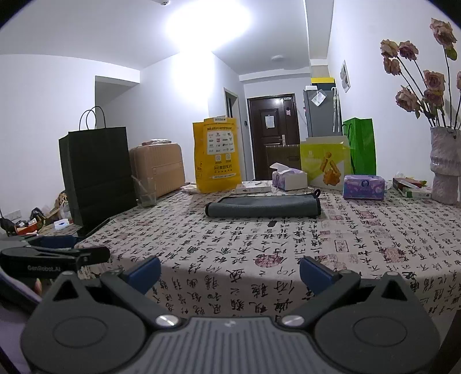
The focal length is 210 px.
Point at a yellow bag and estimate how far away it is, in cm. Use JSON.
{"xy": [215, 135], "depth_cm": 81.4}
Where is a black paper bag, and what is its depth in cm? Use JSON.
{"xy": [95, 158], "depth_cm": 61.4}
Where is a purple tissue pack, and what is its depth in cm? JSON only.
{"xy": [368, 187], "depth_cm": 54.2}
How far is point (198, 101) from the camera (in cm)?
301.4
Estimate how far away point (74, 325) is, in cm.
4.3
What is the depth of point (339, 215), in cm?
47.2
